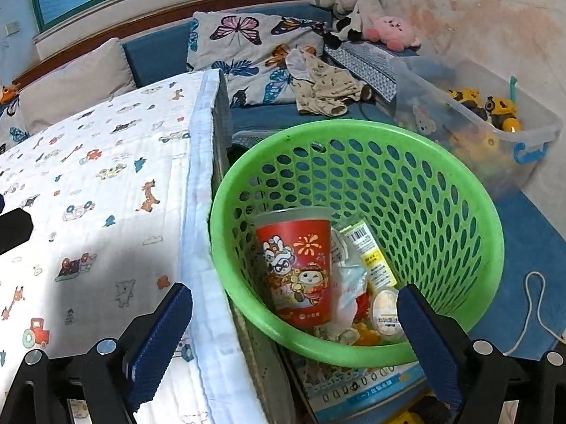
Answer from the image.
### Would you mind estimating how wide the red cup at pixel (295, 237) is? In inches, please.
Somewhere near 2.4 inches.

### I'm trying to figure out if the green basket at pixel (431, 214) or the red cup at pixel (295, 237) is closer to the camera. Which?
The red cup is nearer the lens.

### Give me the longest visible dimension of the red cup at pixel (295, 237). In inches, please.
Best guess, 4.5 inches.

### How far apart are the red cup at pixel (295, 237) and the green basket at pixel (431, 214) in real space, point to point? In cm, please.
About 17.5 centimeters apart.

